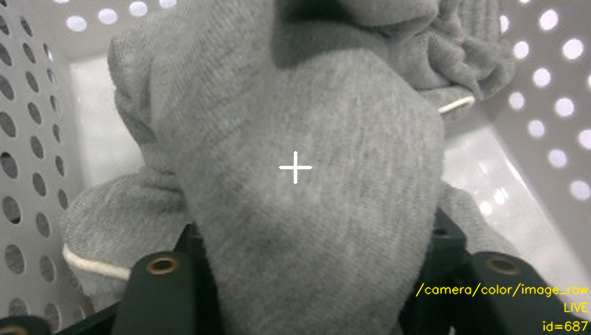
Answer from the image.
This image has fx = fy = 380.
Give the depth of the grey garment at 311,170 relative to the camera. Approx. 2.8 inches.
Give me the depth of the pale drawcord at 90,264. Approx. 3.9 inches.
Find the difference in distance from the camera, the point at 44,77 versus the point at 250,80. Approx. 3.2 inches.
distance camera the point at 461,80 Approx. 6.3 inches.
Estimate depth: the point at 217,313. Approx. 3.0 inches.
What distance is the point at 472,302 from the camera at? Approx. 2.7 inches.
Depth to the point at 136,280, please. Approx. 2.6 inches.
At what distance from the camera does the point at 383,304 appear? Approx. 2.8 inches.
